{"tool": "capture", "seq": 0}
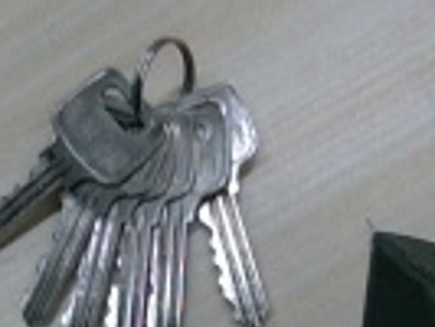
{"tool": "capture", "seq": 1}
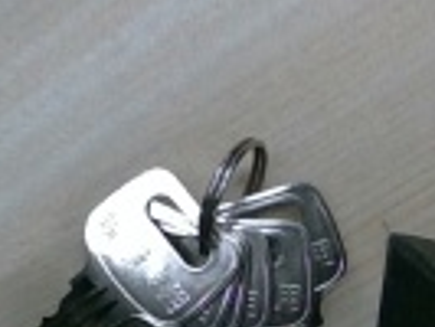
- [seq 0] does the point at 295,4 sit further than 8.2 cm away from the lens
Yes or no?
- yes
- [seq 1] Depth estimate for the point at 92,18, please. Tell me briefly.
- Depth: 12.8 cm.
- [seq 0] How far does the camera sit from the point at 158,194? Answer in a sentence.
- That's 15.0 cm.
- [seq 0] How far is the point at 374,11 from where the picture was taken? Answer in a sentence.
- That's 17.1 cm.
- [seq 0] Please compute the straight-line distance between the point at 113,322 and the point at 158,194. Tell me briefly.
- roughly 2.8 cm
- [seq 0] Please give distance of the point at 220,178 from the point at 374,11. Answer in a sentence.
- It's about 5.4 cm.
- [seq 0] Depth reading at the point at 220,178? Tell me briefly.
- 15.2 cm, roughly.
